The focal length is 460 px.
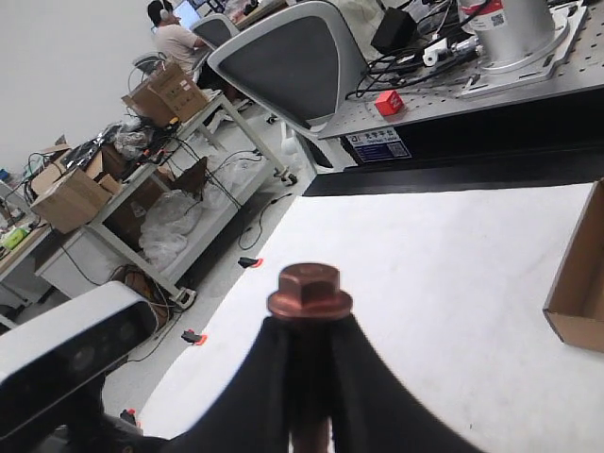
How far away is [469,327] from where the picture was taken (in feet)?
1.529

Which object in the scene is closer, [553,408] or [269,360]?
[269,360]

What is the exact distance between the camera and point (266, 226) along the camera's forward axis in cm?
224.5

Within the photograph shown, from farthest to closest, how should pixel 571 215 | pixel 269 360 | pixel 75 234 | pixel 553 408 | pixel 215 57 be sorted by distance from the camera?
pixel 75 234
pixel 215 57
pixel 571 215
pixel 553 408
pixel 269 360

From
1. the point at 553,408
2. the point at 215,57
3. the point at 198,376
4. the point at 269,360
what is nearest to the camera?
the point at 269,360

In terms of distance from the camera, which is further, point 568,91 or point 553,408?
point 568,91

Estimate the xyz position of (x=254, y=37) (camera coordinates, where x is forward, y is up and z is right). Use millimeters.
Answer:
(1126, 410, -127)

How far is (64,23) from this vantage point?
3161 mm

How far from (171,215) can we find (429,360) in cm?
215.0

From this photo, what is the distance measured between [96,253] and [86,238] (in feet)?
0.304

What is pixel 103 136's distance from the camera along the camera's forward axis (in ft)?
6.925

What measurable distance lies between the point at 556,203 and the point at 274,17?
788 millimetres

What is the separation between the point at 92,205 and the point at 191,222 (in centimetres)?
56.0

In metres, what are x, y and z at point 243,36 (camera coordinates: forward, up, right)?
(1.124, 0.412, -0.152)

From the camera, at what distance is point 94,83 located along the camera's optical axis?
3.291 m

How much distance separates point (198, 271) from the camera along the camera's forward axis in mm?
2314

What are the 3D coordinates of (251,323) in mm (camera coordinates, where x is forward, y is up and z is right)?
(688, -173, -82)

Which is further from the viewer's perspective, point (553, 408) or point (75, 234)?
point (75, 234)

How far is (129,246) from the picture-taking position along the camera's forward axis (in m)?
2.313

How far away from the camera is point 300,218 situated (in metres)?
0.829

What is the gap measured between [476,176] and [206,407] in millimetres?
478

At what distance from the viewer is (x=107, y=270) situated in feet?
7.647

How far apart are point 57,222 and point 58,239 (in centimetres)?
44.5
